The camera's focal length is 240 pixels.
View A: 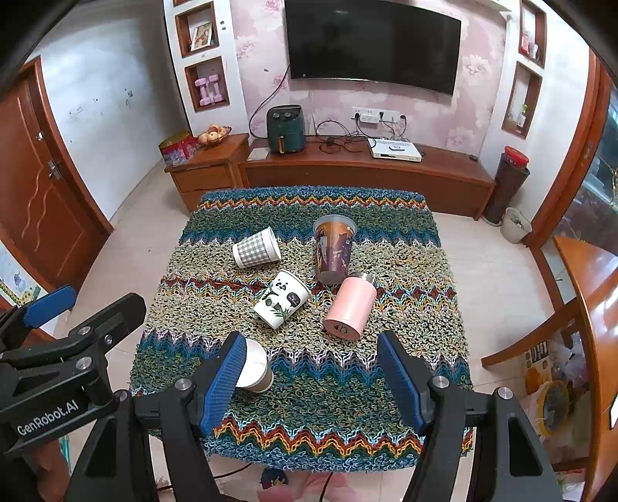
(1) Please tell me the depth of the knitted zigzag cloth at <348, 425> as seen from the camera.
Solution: Roughly 312 mm.
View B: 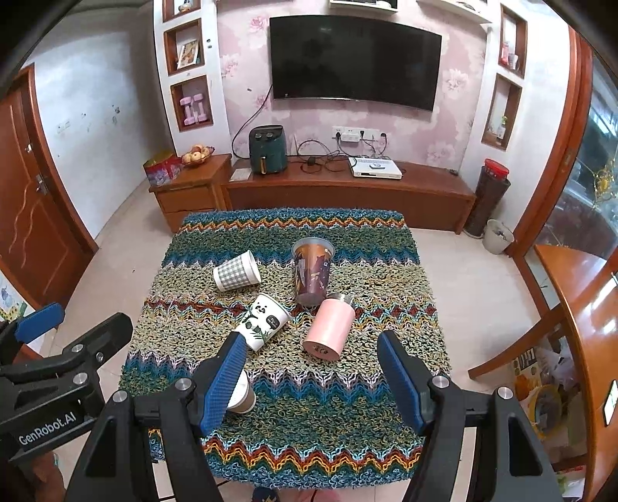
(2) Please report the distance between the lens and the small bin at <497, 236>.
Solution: Roughly 1388 mm.
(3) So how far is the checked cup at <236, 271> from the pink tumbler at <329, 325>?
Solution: Roughly 208 mm.
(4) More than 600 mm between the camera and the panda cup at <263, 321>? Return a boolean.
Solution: False
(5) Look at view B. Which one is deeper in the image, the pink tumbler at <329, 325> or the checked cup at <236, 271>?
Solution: The checked cup.
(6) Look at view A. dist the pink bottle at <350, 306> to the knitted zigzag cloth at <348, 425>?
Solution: Roughly 192 mm.
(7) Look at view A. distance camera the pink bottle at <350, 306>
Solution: Roughly 365 mm.
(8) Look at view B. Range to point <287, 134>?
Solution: Roughly 1492 mm.
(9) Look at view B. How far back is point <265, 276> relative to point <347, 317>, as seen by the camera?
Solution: Roughly 125 mm.
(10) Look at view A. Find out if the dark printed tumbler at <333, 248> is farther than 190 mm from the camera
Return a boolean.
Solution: True
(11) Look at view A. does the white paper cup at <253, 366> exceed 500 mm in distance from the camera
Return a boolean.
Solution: False
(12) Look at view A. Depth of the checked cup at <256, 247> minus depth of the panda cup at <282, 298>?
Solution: Roughly 66 mm.
